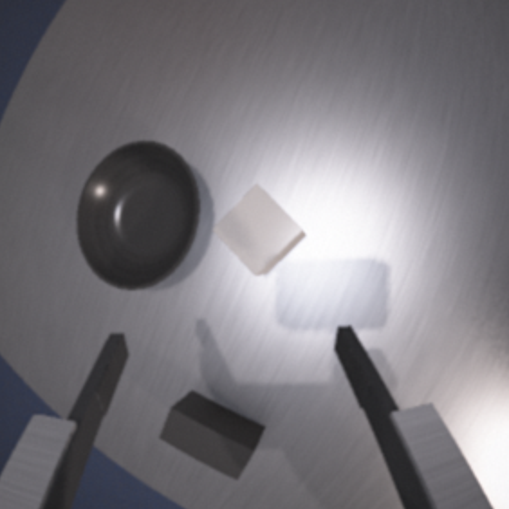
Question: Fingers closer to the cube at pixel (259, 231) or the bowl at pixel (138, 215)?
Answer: The cube is nearest.

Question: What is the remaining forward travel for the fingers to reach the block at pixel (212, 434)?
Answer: 2.3 centimeters from the fingertips.

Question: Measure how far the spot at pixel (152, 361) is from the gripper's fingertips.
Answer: About 13.4 centimeters from the spot at pixel (152, 361).

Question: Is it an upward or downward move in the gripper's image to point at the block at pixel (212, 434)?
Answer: Down, as the camera sees it.

